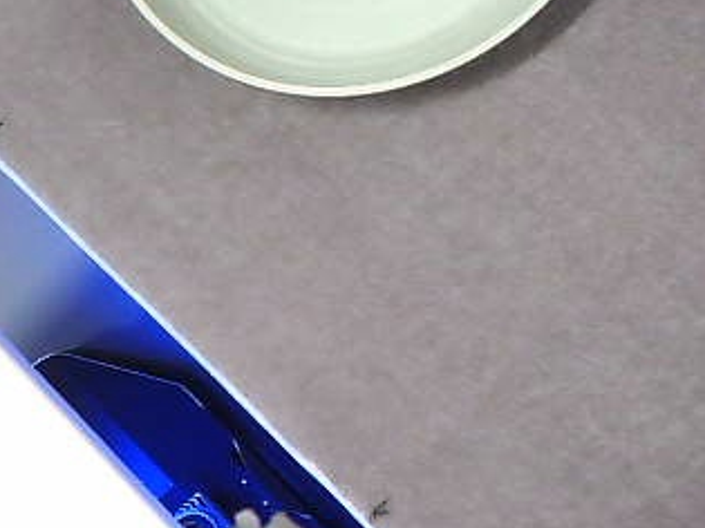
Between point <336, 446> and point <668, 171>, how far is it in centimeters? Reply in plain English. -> Roughly 15.9 cm.
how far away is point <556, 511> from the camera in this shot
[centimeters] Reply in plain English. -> 36.3 cm, roughly.
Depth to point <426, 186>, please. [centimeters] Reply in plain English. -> 39.6 cm or so.
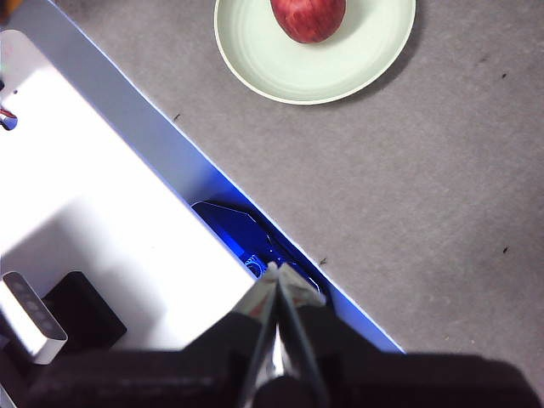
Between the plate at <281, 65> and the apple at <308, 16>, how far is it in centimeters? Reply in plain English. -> Roughly 6.6 cm.
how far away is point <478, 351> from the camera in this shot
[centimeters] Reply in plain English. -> 33.9 cm, roughly.
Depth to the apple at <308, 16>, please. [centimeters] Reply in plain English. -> 34.9 cm or so.
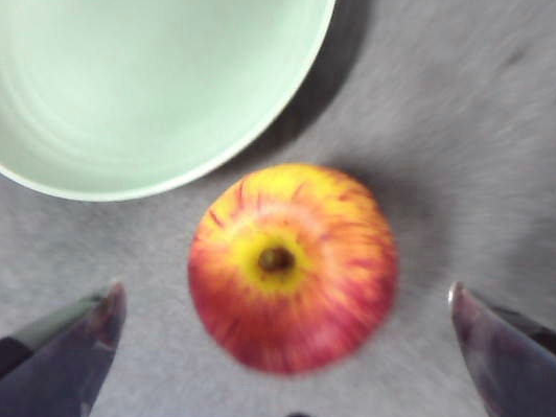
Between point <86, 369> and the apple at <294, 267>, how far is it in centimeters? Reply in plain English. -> Roughly 6.2 cm.
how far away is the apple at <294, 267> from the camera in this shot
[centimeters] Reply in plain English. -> 14.4 cm, roughly.
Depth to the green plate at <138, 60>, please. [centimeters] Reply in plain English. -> 23.4 cm or so.
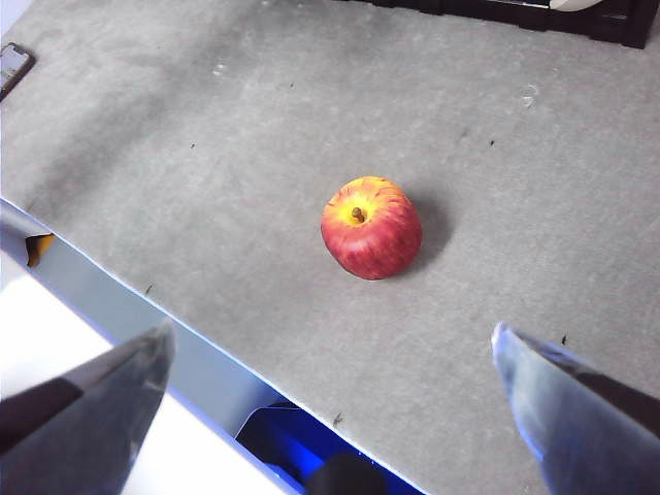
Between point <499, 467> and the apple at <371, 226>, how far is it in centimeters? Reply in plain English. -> Roughly 17.2 cm.
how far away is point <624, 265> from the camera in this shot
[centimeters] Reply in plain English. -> 31.5 cm, roughly.
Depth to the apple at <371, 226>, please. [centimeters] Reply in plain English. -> 31.5 cm or so.
